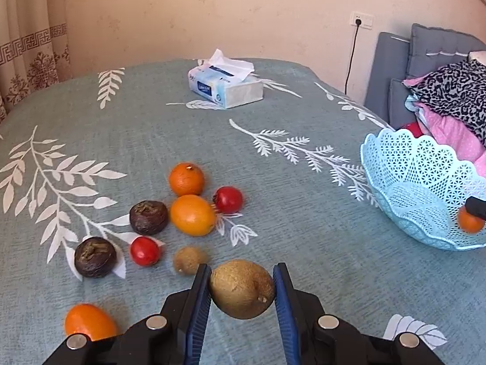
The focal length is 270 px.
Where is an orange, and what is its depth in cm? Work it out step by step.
Pixel: (192, 214)
Opposite edges: (171, 204), (214, 225)
Apparent size = √((214 - 171)² + (225 - 204)²) = 48 px
Actual size ≈ 4.5 cm
Distance from the camera = focal length · actual size / apparent size = 270 · 4.5 / 48 = 25.3 cm
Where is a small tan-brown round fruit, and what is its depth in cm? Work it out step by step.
Pixel: (241, 285)
Opposite edges: (212, 293), (273, 284)
Apparent size = √((273 - 212)² + (293 - 284)²) = 62 px
Actual size ≈ 2.5 cm
Distance from the camera = focal length · actual size / apparent size = 270 · 2.5 / 62 = 10.9 cm
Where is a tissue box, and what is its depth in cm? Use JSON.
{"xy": [214, 84], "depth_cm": 44.4}
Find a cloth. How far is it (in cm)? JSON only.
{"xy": [458, 89], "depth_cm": 109.1}
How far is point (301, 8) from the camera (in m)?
1.091
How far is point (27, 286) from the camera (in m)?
0.188
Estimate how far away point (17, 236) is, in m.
0.227
